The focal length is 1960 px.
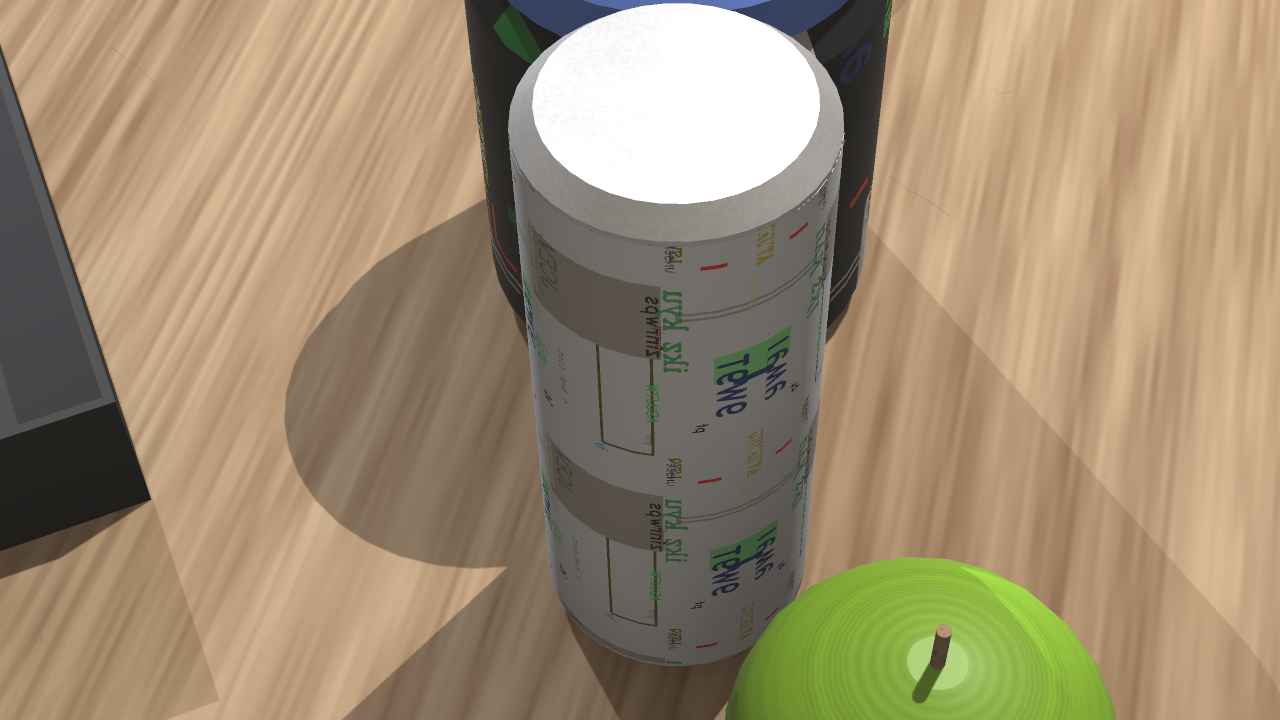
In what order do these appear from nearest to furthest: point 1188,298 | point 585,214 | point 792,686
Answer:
1. point 585,214
2. point 792,686
3. point 1188,298

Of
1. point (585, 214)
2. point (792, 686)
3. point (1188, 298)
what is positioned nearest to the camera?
point (585, 214)

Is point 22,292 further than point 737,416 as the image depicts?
Yes

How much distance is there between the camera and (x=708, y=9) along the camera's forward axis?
1.048ft

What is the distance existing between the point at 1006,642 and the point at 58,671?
0.634 ft

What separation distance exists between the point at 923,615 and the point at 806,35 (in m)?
0.113

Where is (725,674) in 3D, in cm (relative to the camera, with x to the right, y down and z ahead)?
(1.7, 6.3, 39.5)

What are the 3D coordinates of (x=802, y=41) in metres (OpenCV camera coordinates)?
(0.031, -0.060, 0.370)

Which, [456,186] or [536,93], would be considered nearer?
[536,93]

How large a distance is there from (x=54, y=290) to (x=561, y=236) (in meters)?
0.199

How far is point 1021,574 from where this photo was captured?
0.408 m

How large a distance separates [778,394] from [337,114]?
205 millimetres

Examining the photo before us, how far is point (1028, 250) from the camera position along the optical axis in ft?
1.524

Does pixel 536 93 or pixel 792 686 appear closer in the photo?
pixel 536 93

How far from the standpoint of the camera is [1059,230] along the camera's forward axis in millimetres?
468

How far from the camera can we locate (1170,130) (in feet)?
1.604

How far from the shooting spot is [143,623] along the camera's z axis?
404mm

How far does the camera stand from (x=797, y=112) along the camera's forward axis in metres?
0.304

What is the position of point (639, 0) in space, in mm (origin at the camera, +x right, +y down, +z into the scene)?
(0, -65, 355)

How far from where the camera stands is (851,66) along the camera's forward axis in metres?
0.381

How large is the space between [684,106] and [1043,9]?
0.788 feet

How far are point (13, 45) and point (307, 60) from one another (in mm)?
78

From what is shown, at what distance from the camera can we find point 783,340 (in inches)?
12.65
